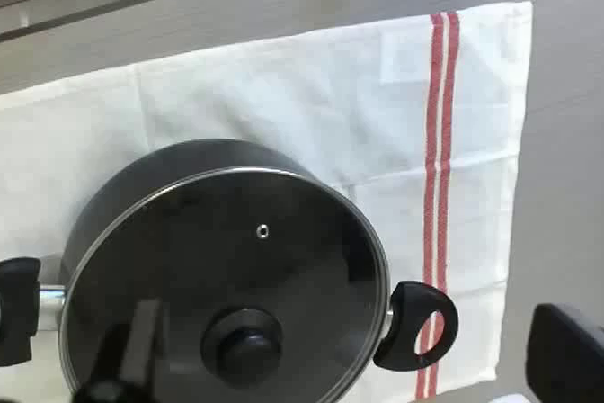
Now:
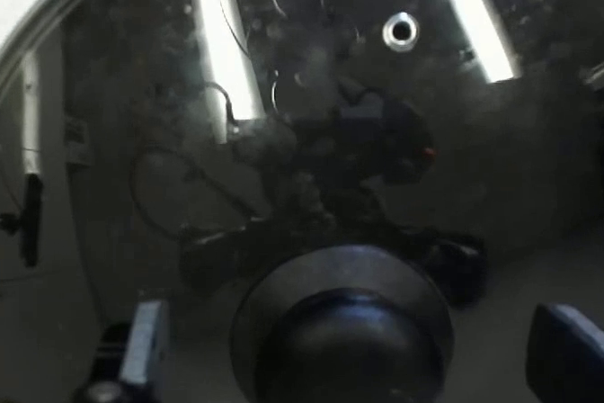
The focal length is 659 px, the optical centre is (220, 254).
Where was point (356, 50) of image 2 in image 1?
[249, 231]
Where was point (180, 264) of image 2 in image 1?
[178, 317]
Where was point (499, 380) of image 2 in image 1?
[306, 344]
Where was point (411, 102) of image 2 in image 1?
[270, 248]
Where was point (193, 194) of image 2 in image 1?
[184, 289]
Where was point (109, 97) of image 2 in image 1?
[147, 254]
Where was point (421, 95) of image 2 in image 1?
[274, 245]
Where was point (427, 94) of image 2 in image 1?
[276, 244]
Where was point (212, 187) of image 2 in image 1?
[192, 286]
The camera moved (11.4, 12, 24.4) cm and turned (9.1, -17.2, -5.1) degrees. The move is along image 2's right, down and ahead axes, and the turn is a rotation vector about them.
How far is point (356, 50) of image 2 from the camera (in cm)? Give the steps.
Match in image 1: (249, 231)
Lens distortion: small
Corrected for the turn = (249, 231) rotated by (-9.1, 17.2, 5.1) degrees = (455, 351)
Parallax in y = 351 − 50 = 301 px
Pixels from centre = 351 − 254 = 97 px
Depth = (focal length × move down − pixels from centre × move ahead) / parallax = (659 × 12 − 97 × 24.4) / 301 = (7908 − 2366.8) / 301 = 5541.2 / 301 = 18.4 cm
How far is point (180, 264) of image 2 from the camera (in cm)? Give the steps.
Match in image 1: (178, 317)
Lens distortion: small
Corrected for the turn = (178, 317) rotated by (-9.1, 17.2, 5.1) degrees = (370, 434)
Parallax in x = 370 − 180 = 190 px
Pixels from centre = 370 − 220 = 150 px
Depth = (focal length × move right − pixels from centre × move ahead) / parallax = (659 × 11.4 − 150 × 24.4) / 190 = (7512.6 − 3660) / 190 = 3852.6 / 190 = 20.3 cm
